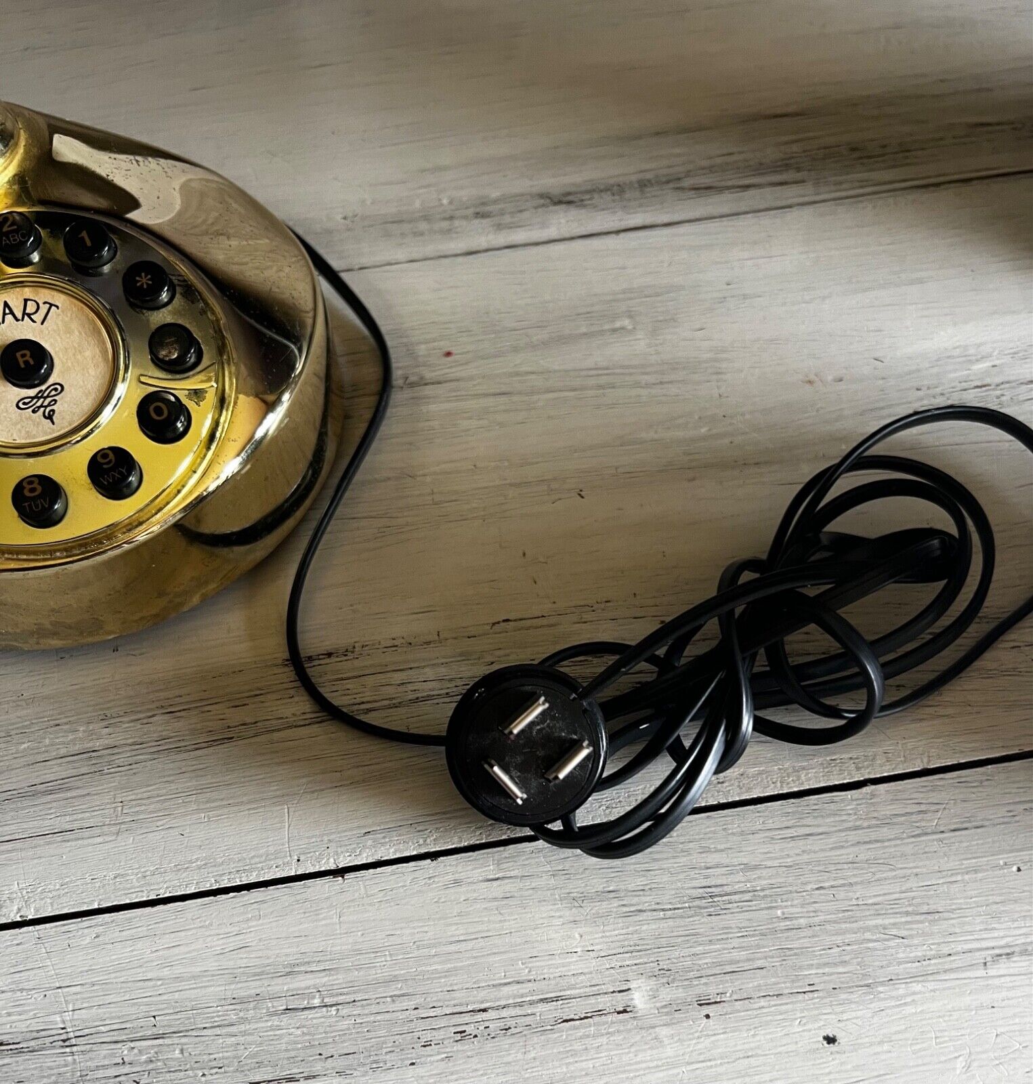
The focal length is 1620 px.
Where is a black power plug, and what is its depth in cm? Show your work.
Location: (525, 746)
Opposite edges: (444, 740), (605, 751)
Size in the image = √((605 − 444)² + (751 − 740)²) = 161 px
Actual size ≈ 3.6 cm
Depth = focal length × actual size / size in the image = 1620 × 3.6 / 161 = 36.2 cm
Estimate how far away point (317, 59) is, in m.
0.478
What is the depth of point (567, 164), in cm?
46.1
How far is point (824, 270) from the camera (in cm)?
44.2
